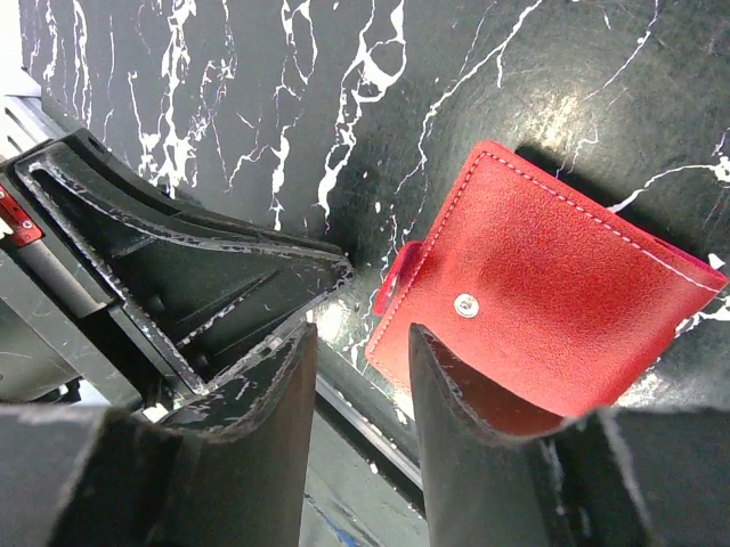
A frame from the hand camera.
(1) how far is the red card holder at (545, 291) off the gripper centerline, left or right?
Solution: right by 5.7 centimetres
(2) How much more forward travel do the fingers need to be level with the red card holder?
Solution: 0.6 centimetres
